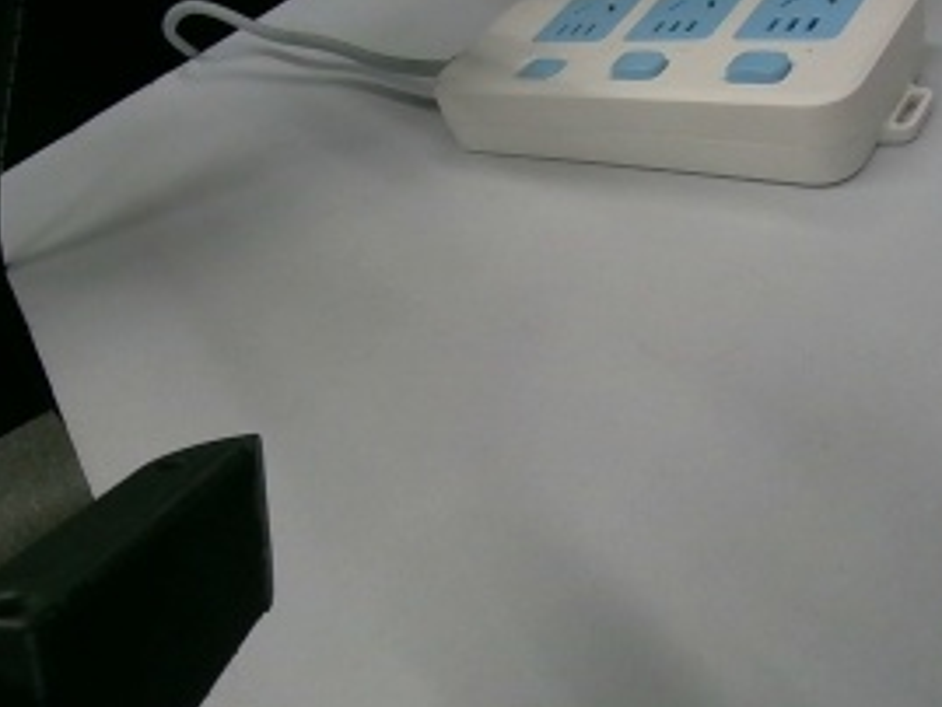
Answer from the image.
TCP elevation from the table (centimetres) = 6
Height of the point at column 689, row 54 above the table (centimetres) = 3
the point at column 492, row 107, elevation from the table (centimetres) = 2
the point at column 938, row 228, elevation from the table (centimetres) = 0
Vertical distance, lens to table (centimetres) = 15
